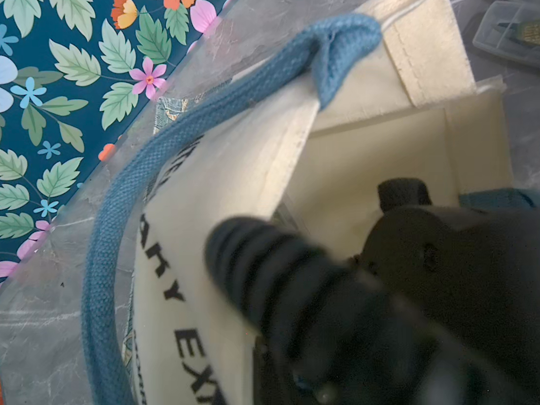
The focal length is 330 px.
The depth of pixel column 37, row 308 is 475 mm.
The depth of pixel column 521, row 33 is 285 mm.
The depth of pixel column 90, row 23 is 391 mm.
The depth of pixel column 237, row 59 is 434 mm.
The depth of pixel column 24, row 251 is 524 mm.
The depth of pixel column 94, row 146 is 488 mm.
